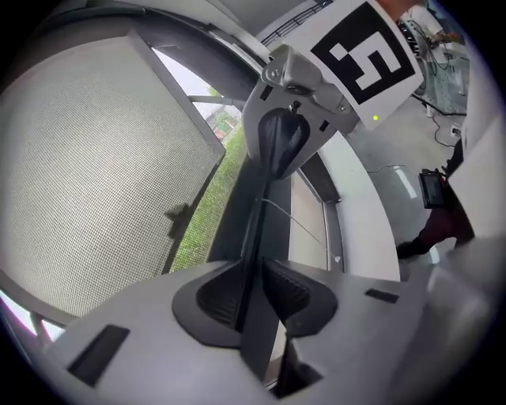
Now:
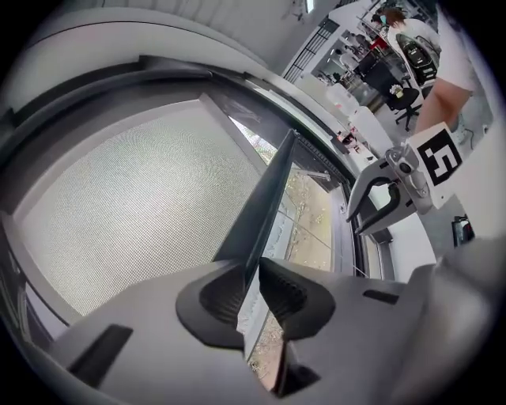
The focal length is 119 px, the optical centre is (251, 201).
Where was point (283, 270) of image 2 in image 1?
on the gripper
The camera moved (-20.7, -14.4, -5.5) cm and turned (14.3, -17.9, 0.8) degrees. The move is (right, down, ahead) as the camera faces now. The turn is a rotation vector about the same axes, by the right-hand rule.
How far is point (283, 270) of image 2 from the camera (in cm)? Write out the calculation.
Match in image 1: it moves with the camera, so can't triangulate
Estimated depth: about 8.2 cm
